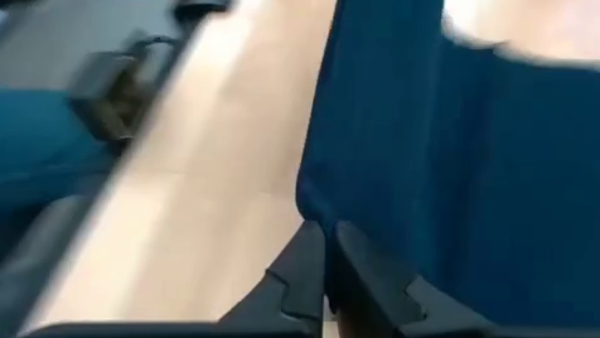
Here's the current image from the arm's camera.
I want the one farther from the camera, pixel (260, 186) or pixel (289, 305).
Answer: Pixel (260, 186) is further away.
In terms of depth, which comes first from the camera: pixel (248, 29) or pixel (541, 159)?
Answer: Pixel (541, 159) is nearer.
Estimate how far from the lens pixel (178, 10) is. (in inches)
Answer: About 14.8 in from the camera.
